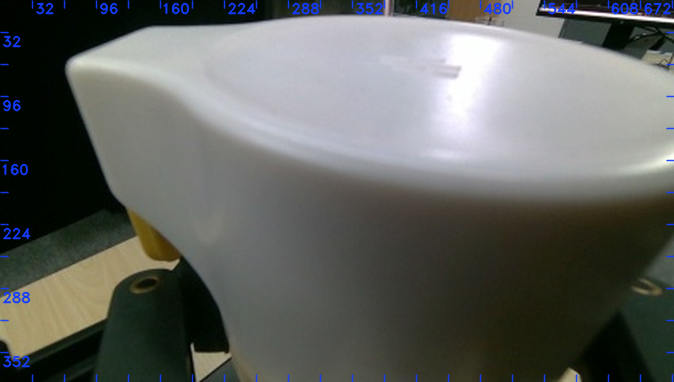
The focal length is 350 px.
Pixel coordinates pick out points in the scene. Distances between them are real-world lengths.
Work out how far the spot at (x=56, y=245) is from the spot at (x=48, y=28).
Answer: approx. 31.2in
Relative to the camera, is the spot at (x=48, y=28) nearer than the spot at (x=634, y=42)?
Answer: yes
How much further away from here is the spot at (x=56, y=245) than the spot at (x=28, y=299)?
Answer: approx. 32.1in
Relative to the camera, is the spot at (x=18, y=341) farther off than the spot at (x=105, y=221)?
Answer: no
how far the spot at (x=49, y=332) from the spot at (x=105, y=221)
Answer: approx. 45.0in
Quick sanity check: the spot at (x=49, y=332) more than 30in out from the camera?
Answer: no
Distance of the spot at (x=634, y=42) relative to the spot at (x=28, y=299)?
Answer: approx. 94.7in
